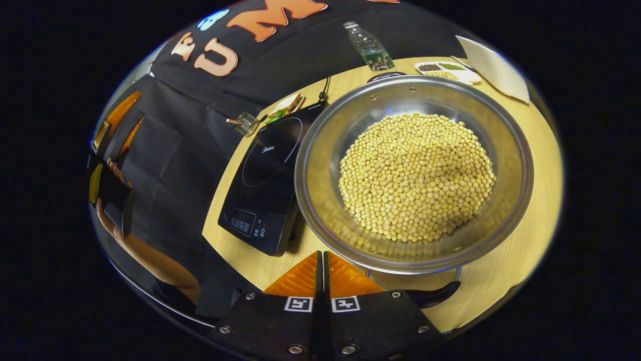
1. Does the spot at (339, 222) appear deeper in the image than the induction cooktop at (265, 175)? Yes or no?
no
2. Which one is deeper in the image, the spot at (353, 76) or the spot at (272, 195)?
the spot at (353, 76)
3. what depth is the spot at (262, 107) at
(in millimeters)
~764 mm
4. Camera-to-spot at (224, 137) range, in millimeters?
~871 mm
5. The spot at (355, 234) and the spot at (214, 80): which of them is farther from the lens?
the spot at (214, 80)
